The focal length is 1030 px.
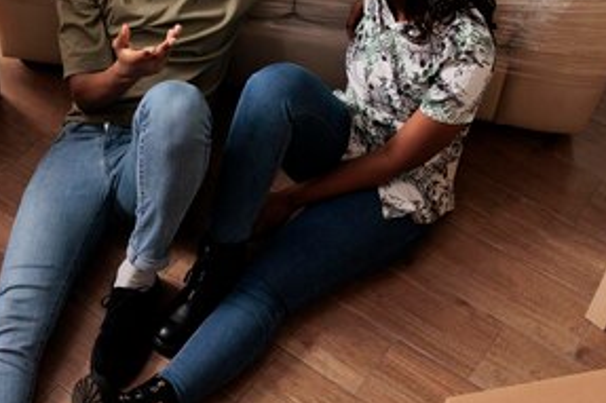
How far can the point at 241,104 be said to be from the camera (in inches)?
69.7

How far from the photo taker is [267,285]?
1821 mm

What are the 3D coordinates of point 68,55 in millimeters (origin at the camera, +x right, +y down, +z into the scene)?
(-409, -255, 1776)

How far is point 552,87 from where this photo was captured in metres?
2.11

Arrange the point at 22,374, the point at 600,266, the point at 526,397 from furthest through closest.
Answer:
the point at 600,266 → the point at 22,374 → the point at 526,397

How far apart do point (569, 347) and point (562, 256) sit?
0.22 meters

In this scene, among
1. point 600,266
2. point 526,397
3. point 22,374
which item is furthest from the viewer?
point 600,266

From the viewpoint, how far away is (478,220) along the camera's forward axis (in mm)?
2119

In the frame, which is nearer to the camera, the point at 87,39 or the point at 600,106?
the point at 87,39

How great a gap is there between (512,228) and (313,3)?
0.61 meters

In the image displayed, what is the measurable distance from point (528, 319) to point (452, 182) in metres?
0.30

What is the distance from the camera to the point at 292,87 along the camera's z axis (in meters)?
1.75

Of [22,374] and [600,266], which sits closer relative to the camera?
[22,374]

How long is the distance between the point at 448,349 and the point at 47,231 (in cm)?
75

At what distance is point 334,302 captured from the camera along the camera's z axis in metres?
1.94

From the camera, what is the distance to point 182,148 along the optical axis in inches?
65.0

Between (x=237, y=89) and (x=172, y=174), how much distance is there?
2.02 feet

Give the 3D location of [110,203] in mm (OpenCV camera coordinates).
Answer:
(-342, 3, 1821)

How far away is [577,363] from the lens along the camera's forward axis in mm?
1911

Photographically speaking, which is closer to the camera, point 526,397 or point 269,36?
point 526,397

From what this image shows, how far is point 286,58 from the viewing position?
2126mm

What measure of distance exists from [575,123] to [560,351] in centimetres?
52

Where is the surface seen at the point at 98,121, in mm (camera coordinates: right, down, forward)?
(-374, -147, 1863)
